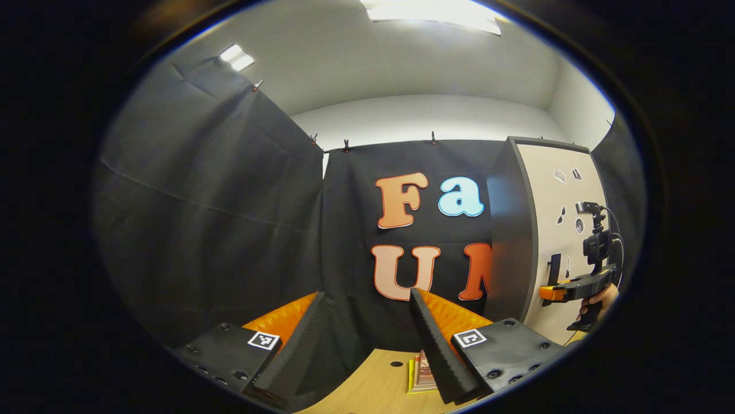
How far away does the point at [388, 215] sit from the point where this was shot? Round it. 90 cm.
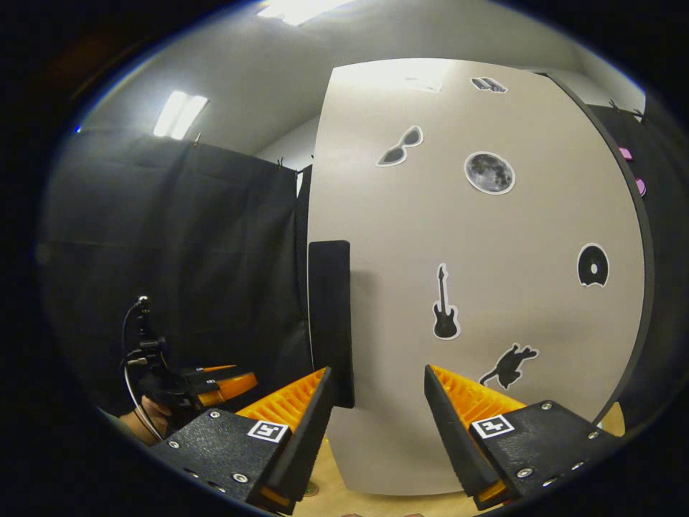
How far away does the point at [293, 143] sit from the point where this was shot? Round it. 227 cm.
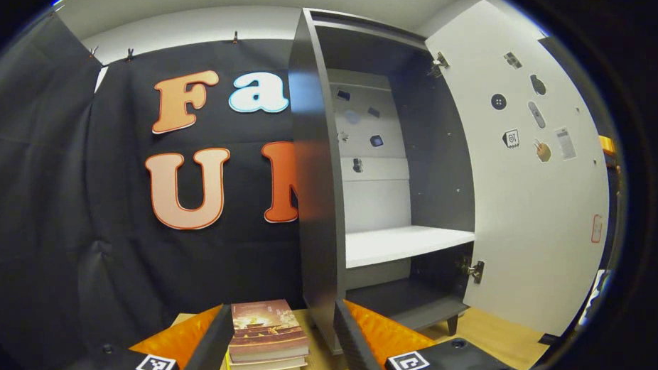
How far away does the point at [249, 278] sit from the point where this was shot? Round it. 68 cm.
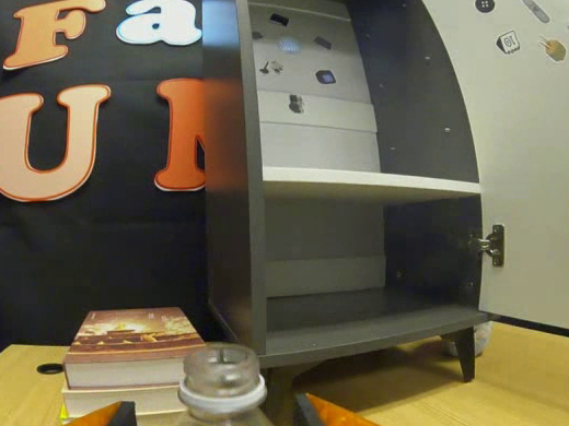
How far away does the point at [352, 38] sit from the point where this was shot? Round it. 75 cm.
